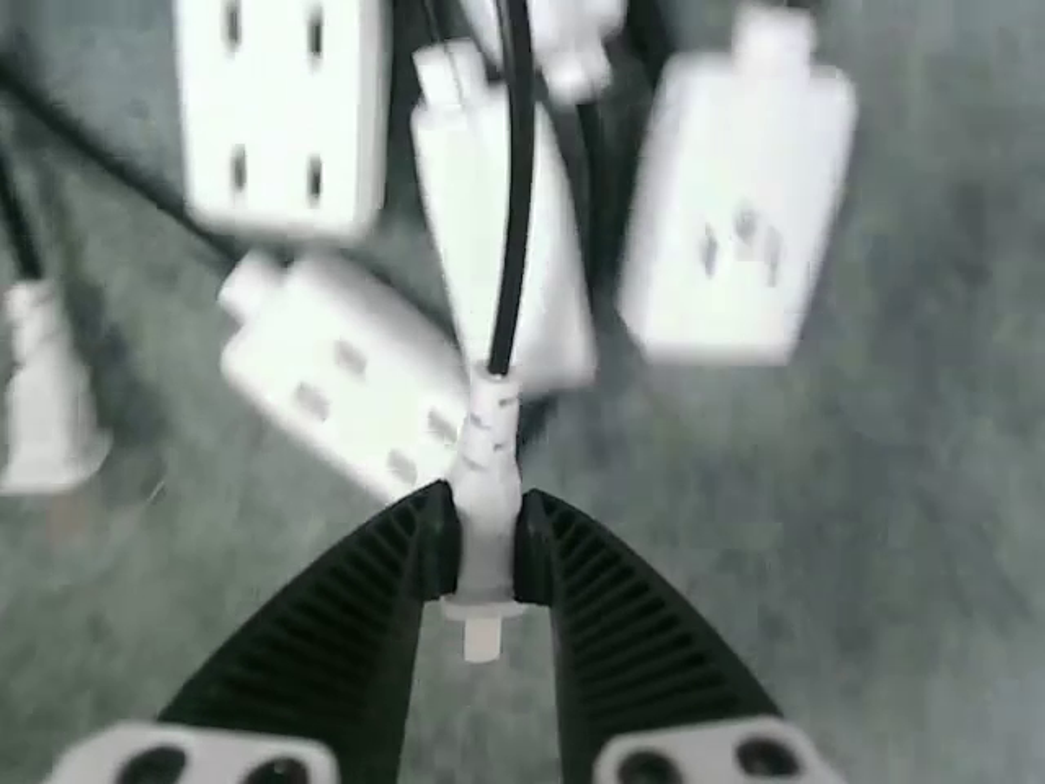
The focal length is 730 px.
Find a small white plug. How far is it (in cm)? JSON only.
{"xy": [59, 448], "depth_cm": 14.2}
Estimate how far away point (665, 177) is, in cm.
12.6
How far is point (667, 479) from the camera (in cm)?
17.9
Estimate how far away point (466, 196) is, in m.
0.125
